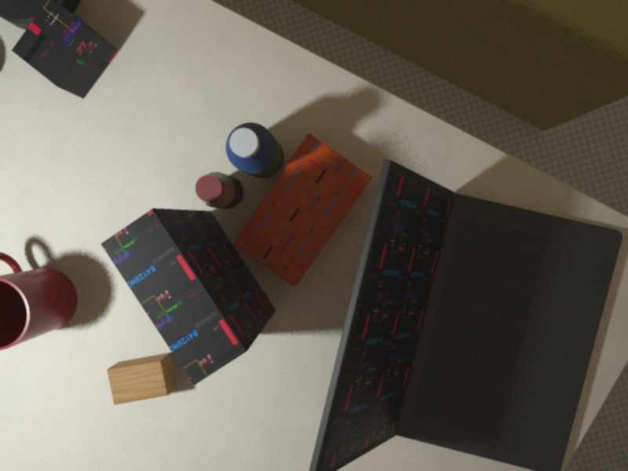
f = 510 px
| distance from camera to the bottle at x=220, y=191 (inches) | 22.3 |
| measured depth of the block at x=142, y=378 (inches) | 25.6 |
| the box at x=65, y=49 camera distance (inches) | 24.1 |
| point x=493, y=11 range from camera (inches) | 41.3 |
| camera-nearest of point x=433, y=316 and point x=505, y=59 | point x=433, y=316 |
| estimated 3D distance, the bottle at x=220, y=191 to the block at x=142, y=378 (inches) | 10.7 |
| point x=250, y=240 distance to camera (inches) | 25.0 |
